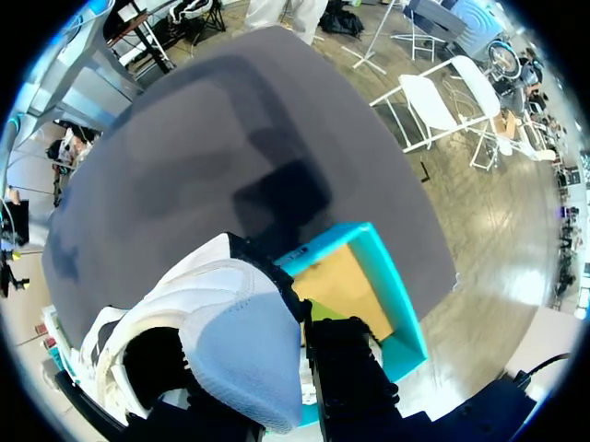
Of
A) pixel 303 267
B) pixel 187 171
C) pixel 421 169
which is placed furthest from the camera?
pixel 421 169

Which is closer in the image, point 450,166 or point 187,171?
point 187,171

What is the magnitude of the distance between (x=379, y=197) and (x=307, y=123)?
218mm

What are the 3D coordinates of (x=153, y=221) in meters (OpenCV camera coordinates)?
(-0.319, -0.010, 0.361)

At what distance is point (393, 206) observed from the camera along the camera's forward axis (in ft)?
1.238

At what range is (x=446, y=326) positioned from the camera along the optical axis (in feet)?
3.827

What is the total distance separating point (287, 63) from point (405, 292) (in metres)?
0.562

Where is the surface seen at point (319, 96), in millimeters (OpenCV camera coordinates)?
(60, -300, 378)

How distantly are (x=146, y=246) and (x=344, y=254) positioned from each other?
44.3cm

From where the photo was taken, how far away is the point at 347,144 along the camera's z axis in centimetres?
37.7

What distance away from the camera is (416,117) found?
3.799 feet

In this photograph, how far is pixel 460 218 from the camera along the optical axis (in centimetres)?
118.2

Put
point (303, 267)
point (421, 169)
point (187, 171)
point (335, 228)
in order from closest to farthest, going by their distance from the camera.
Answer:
1. point (303, 267)
2. point (335, 228)
3. point (187, 171)
4. point (421, 169)

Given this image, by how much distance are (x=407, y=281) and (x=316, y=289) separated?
0.698 ft

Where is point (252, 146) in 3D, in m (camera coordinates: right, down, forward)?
(-0.085, -0.161, 0.371)

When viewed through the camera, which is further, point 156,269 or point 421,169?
point 421,169

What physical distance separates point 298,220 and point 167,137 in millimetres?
375

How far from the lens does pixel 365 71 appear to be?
3.872ft

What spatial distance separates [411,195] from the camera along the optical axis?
380 millimetres

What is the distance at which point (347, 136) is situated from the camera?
377mm

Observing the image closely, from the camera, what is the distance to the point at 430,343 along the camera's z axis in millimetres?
1167

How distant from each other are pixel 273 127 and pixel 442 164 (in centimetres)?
151.3
